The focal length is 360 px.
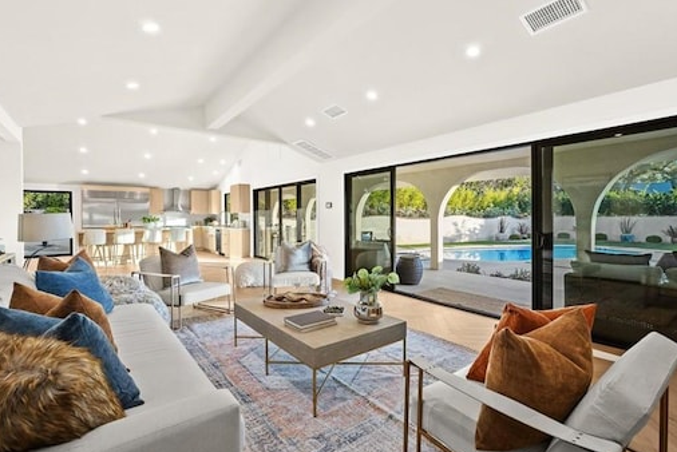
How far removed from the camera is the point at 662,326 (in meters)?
2.92

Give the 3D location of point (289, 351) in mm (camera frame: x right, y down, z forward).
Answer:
(-300, 777, 2265)

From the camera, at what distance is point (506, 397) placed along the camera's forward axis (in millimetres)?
1205

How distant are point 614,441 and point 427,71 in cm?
321

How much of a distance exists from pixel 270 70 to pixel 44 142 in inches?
264

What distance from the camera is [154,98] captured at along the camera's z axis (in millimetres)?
4637

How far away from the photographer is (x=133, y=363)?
1.98m

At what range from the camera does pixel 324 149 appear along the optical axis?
5.99 metres

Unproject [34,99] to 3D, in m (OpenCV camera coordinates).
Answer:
(-3.17, -1.32, 3.83)

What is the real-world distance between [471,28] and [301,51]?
1352 mm

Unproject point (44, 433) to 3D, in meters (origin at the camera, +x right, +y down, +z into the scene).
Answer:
(-0.76, 0.54, 0.96)

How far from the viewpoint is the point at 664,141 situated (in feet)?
9.37

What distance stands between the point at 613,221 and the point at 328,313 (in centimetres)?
265

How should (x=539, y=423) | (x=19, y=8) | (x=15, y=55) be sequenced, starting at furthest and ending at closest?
(x=15, y=55), (x=19, y=8), (x=539, y=423)

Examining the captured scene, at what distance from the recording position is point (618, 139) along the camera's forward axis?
309 centimetres

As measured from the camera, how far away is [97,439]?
3.38ft

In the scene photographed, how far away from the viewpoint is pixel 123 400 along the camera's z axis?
1.45m

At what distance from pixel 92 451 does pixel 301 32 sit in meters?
2.84

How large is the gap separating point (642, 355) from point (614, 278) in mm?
2411

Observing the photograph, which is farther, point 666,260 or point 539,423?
point 666,260

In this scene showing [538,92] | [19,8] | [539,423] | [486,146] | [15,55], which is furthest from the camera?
[486,146]

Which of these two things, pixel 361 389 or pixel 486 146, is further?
pixel 486 146

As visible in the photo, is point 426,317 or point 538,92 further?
point 426,317
